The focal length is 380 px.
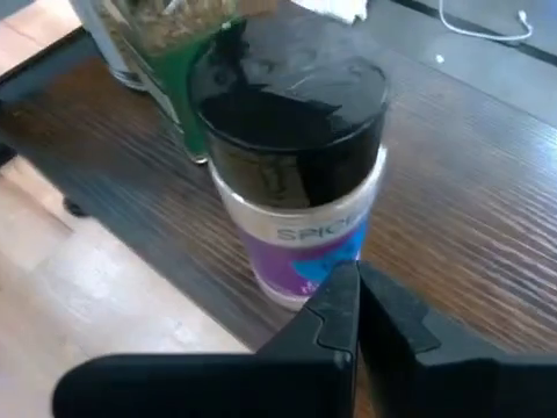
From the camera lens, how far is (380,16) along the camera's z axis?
68.15 inches

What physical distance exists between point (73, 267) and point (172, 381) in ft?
1.033

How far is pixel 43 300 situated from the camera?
0.299 metres

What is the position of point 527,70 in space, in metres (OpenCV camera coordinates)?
(1.071, -0.599, 1.488)

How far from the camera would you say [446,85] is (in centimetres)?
22.2

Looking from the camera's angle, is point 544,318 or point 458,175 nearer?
point 544,318

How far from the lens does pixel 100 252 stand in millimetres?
315

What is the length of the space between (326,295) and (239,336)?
9.6cm

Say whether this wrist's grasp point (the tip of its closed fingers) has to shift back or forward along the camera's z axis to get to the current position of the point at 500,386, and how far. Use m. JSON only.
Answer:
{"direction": "back", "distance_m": 0.075}

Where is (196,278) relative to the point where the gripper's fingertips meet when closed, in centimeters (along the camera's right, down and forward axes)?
(-6.0, 1.3, 7.1)

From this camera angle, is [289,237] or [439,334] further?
[289,237]

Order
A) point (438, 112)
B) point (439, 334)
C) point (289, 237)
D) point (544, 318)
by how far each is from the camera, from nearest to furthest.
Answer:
1. point (439, 334)
2. point (289, 237)
3. point (544, 318)
4. point (438, 112)

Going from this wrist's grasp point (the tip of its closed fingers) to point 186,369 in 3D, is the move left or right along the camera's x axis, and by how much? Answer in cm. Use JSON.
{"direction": "left", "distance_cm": 3.1}

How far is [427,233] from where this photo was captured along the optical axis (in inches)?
6.90

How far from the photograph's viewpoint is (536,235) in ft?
0.554

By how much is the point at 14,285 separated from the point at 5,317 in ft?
0.082

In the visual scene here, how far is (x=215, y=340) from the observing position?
0.271 meters

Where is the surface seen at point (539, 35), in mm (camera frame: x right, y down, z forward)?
(1208, -807, 1596)

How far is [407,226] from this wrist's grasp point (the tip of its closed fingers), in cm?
8.3

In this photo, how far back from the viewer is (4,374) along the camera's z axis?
0.901 feet

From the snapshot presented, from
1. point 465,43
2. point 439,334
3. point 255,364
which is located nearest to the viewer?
point 255,364

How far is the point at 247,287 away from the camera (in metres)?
0.173

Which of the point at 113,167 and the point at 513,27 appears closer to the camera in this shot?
the point at 113,167

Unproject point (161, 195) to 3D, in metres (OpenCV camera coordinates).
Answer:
(-0.060, -0.007, 0.202)

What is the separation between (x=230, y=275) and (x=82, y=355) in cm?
16.7

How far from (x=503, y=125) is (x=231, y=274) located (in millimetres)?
173
